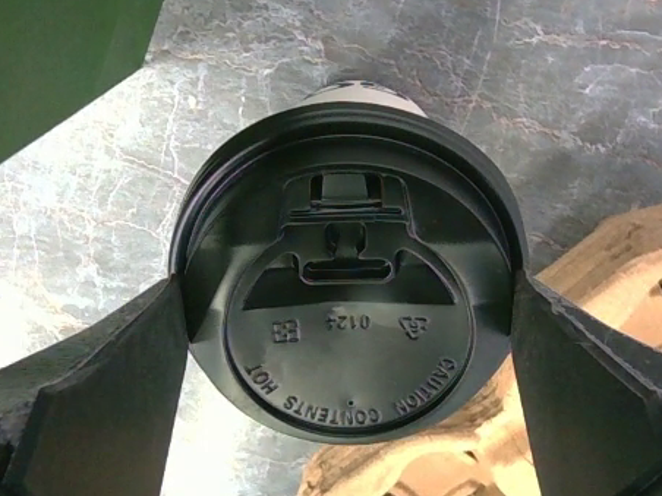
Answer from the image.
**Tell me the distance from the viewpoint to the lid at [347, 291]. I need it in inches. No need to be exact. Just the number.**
6

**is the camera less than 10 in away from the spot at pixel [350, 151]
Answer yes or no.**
yes

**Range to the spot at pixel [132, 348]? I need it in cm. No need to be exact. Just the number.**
11

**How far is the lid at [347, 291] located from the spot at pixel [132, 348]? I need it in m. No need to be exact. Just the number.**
0.05

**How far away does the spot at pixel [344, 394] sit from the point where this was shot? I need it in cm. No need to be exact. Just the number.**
15

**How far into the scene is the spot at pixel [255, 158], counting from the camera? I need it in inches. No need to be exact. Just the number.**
5

